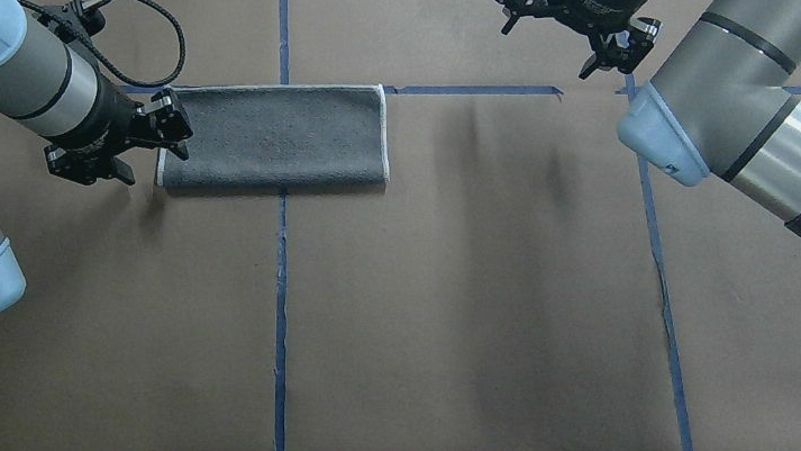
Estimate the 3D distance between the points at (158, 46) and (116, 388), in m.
0.389
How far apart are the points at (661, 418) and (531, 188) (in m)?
0.263
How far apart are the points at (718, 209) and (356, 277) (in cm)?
40.2
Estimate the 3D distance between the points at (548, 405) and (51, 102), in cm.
54.8
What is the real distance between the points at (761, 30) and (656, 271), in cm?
34.8
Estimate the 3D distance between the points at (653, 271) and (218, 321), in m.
0.457
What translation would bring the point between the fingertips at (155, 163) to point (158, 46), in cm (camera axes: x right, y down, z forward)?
-1.2, -13.9, 8.5
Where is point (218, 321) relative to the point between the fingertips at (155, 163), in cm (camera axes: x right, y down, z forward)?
7.0, 16.2, -2.9
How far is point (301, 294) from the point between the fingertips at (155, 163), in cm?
20.7
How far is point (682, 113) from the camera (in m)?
0.563
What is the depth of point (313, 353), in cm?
79.2
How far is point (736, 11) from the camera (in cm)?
55.2
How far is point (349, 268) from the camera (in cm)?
82.2
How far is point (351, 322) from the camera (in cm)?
80.2
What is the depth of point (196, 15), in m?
0.934
